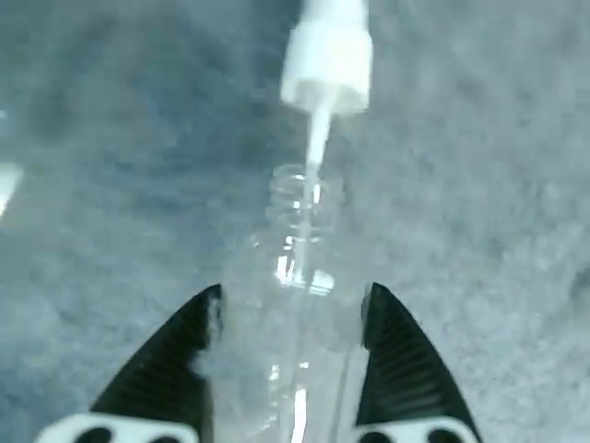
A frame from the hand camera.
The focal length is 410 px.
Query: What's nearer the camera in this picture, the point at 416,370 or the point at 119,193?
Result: The point at 416,370.
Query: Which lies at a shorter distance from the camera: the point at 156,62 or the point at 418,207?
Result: The point at 156,62.
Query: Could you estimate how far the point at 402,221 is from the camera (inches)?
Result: About 5.9 inches.
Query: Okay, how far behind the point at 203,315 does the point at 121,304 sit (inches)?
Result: About 2.0 inches.
